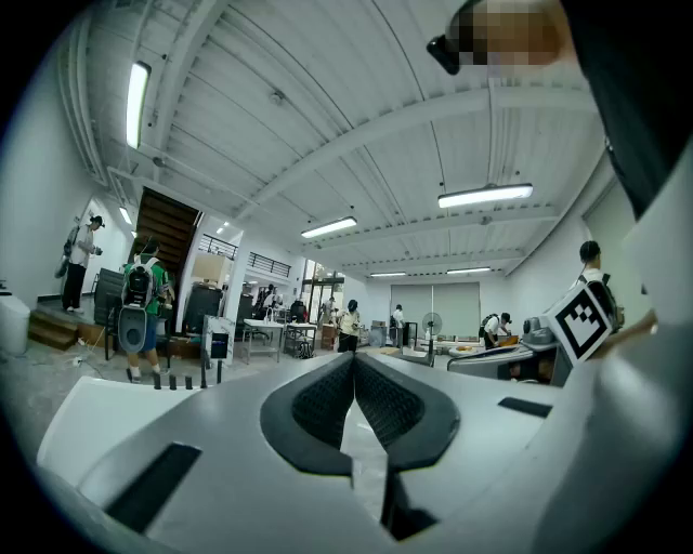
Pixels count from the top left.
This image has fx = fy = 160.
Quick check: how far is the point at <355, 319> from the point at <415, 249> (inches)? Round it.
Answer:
95
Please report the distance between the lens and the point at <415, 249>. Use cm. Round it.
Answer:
401
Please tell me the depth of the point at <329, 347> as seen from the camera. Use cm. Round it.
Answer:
494
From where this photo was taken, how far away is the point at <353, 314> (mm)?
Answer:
2943
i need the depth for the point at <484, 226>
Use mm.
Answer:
2522
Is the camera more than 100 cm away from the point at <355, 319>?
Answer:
Yes
